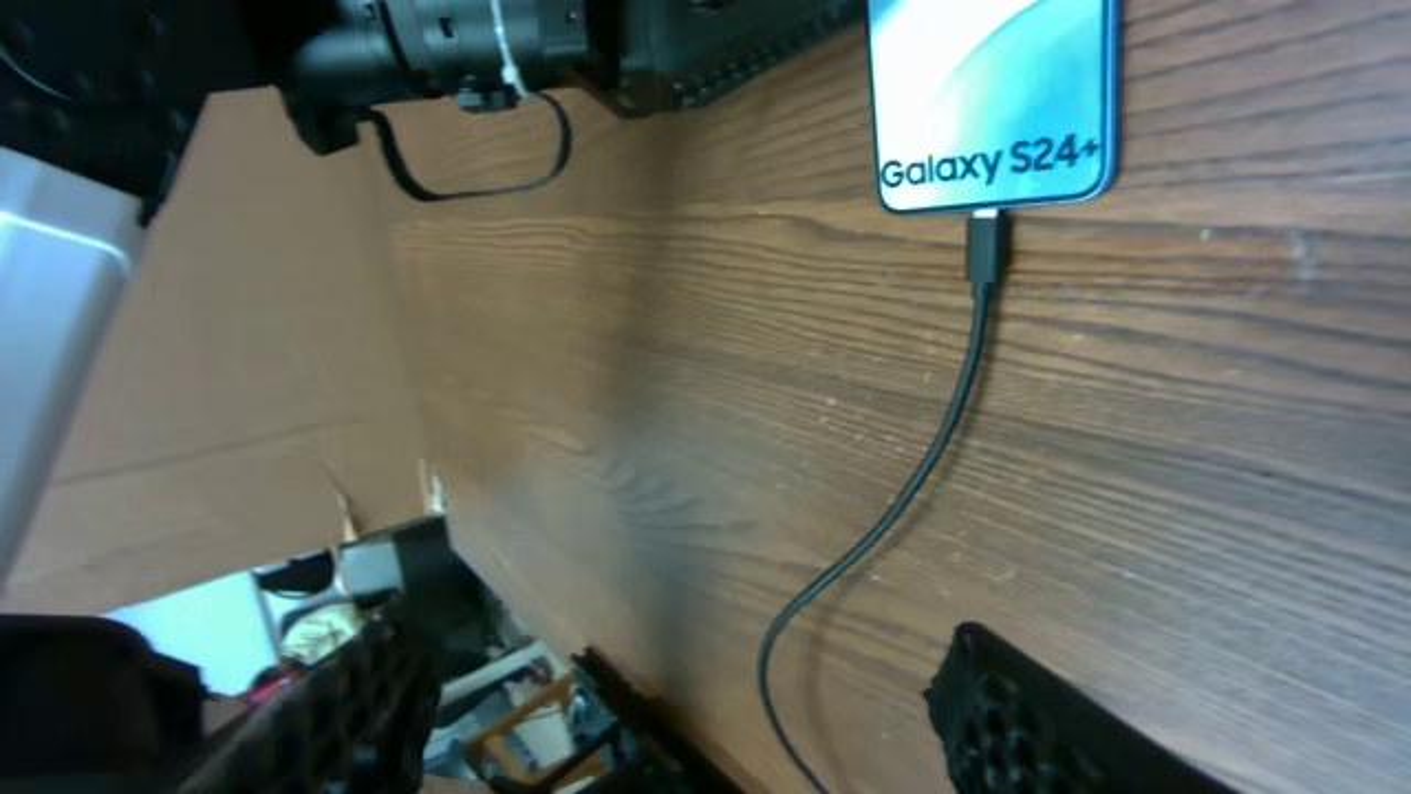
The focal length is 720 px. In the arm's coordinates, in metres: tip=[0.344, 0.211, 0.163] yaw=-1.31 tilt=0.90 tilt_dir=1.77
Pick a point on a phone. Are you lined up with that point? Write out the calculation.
Phone: pixel (997, 84)
Going straight down, the gripper lands at: (1193, 380)
Offset right in the image ≈ -0.065 m
Offset up in the image ≈ 0.075 m
Image right, in the arm's axes = (cos(yaw), sin(yaw)) = (cos(-1.31), sin(-1.31)) = (0.258, -0.966)
Image up, in the arm's axes = (-sin(yaw), cos(yaw)) = (0.966, 0.258)
Move = offset right × image right + offset up × image up = -0.065 × (0.258, -0.966) + 0.075 × (0.966, 0.258) = (0.056, 0.082) m
Target = tip + move = (0.344, 0.211) + (0.056, 0.082) = (0.400, 0.293) m
Distance to move = √(0.056² + 0.082²) = 0.099 m
Lined up (within 0.02 m)? 0.099 ≥ 0.02, so no
